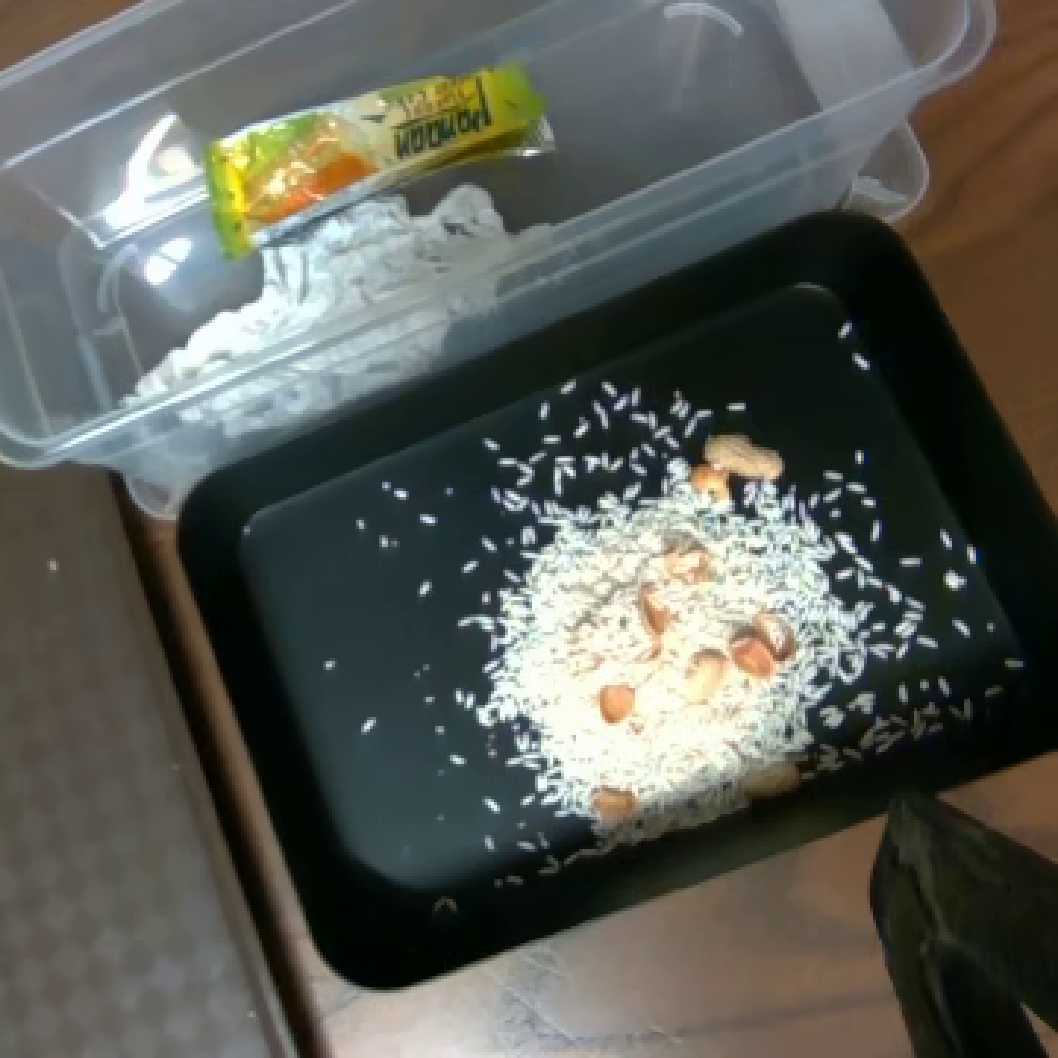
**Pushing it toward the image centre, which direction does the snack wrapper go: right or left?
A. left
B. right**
B.

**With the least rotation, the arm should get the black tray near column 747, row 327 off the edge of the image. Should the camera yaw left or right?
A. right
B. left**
B.

